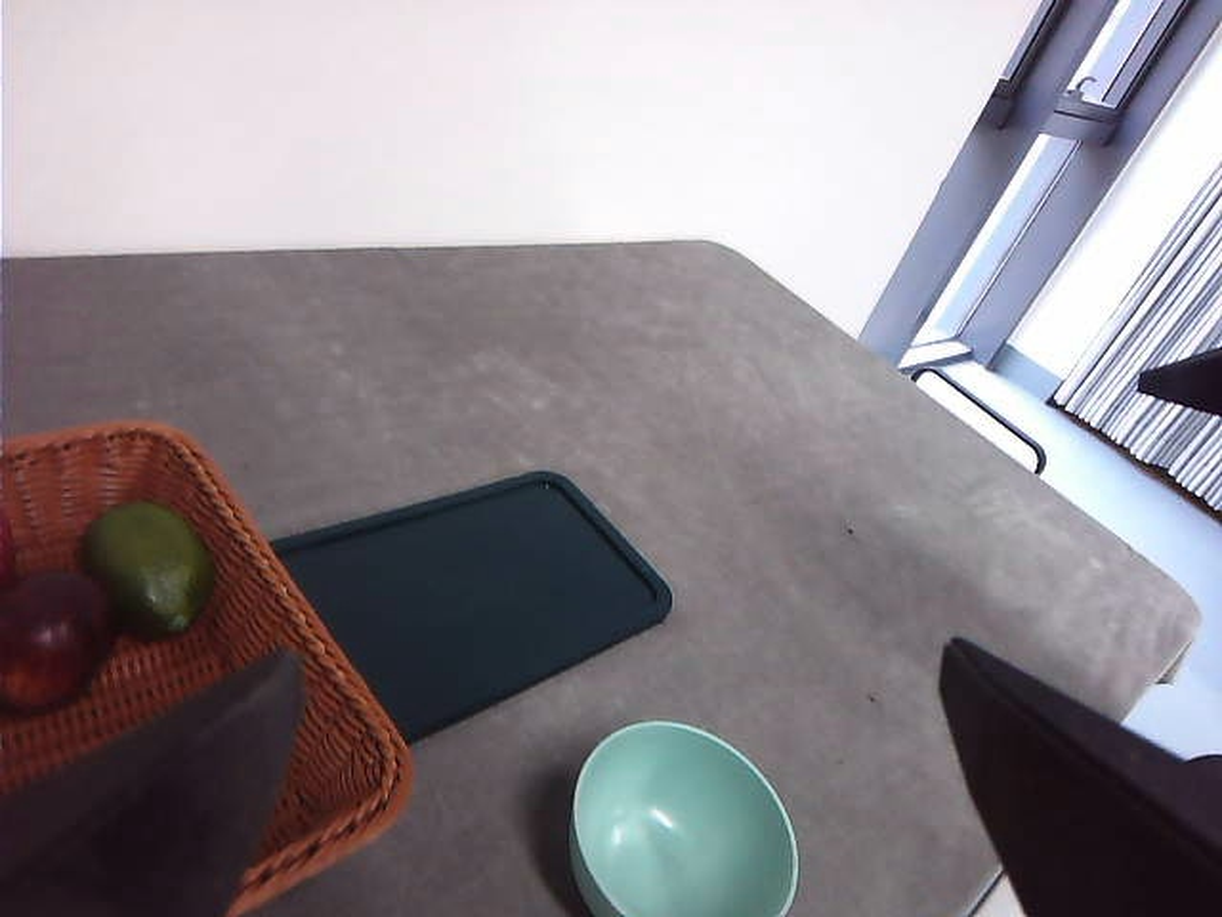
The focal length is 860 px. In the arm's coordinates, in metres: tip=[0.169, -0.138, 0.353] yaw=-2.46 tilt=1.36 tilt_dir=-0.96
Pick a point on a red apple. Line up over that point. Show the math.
Red apple: pixel (58, 635)
Where the gripper would land: below the picture
Error right in the picture ≈ -0.192 m
Error up in the picture ≈ 0.201 m
Picture right, in the arm's axes = (cos(yaw), sin(yaw)) = (cos(-2.46), sin(-2.46)) = (-0.777, -0.630)
Picture up, in the arm's axes = (-sin(yaw), cos(yaw)) = (0.630, -0.777)
Move = error right * picture right + error up * picture up = -0.192 * (-0.777, -0.630) + 0.201 * (0.630, -0.777) = (0.276, -0.035) m
New position = tip + move = (0.169, -0.138) + (0.276, -0.035) = (0.445, -0.173) m
Distance to move = sqrt(0.276^2 + (-0.035)^2) = 0.278 m
Lined up before moving (within 0.02 m)? 0.278 >= 0.02, so no
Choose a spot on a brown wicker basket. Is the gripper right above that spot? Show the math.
Brown wicker basket: pixel (350, 768)
Where the gripper would land: below the picture
Error right in the picture ≈ -0.052 m
Error up in the picture ≈ 0.177 m
Picture right, in the arm's axes = (cos(yaw), sin(yaw)) = (cos(-2.46), sin(-2.46)) = (-0.777, -0.630)
Picture up, in the arm's axes = (-sin(yaw), cos(yaw)) = (0.630, -0.777)
Move = error right * picture right + error up * picture up = -0.052 * (-0.777, -0.630) + 0.177 * (0.630, -0.777) = (0.152, -0.105) m
New position = tip + move = (0.169, -0.138) + (0.152, -0.105) = (0.321, -0.243) m
Distance to move = sqrt(0.152^2 + (-0.105)^2) = 0.185 m
Lined up (within 0.02 m)? 0.185 >= 0.02, so no
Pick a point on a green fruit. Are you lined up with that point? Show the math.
Green fruit: pixel (149, 562)
Where the gripper would land: below the picture
Error right in the picture ≈ -0.176 m
Error up in the picture ≈ 0.256 m
Picture right, in the arm's axes = (cos(yaw), sin(yaw)) = (cos(-2.46), sin(-2.46)) = (-0.777, -0.630)
Picture up, in the arm's axes = (-sin(yaw), cos(yaw)) = (0.630, -0.777)
Move = error right * picture right + error up * picture up = -0.176 * (-0.777, -0.630) + 0.256 * (0.630, -0.777) = (0.298, -0.088) m
New position = tip + move = (0.169, -0.138) + (0.298, -0.088) = (0.467, -0.226) m
Distance to move = sqrt(0.298^2 + (-0.088)^2) = 0.311 m
Lined up (within 0.02 m)? 0.311 >= 0.02, so no
